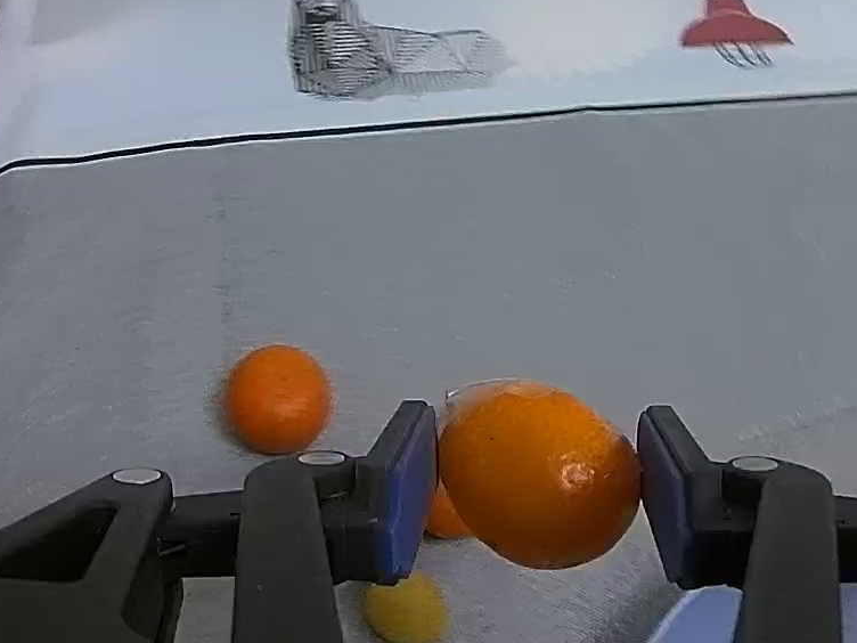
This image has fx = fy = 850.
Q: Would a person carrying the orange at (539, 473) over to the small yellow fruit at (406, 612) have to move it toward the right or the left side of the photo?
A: Left.
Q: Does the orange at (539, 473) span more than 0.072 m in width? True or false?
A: False.
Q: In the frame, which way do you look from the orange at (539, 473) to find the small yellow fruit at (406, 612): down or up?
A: Down.
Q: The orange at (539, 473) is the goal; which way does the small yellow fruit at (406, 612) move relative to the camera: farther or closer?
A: Closer.
